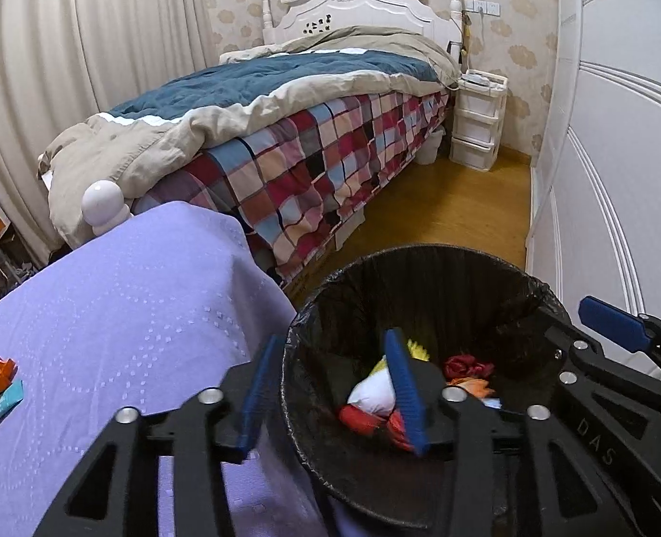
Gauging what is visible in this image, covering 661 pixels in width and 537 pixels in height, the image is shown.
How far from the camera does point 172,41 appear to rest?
1.405m

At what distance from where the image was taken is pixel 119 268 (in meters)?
0.210

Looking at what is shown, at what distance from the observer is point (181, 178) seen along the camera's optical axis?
1.261 ft

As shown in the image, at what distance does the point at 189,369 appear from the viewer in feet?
0.466

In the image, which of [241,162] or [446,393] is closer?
[446,393]

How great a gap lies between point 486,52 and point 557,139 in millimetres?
818

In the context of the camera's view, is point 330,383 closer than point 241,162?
Yes

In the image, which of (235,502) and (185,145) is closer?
(235,502)

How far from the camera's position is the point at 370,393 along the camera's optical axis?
26.6 cm

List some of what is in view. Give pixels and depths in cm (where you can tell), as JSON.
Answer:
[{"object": "purple-covered table", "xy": [112, 290], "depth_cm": 19.3}, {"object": "small teal packet", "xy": [1, 407]}]

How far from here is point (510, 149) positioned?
1.579 meters

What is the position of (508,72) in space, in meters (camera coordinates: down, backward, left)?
(-1.200, -1.258, -1.094)

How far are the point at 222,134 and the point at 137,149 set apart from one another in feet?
0.459

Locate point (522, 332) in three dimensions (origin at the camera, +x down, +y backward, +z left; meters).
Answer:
(0.067, -0.254, -0.200)

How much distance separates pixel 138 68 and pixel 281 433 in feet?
7.376

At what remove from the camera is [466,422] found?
0.063 metres

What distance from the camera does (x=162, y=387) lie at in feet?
0.441

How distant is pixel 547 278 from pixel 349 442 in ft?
2.349
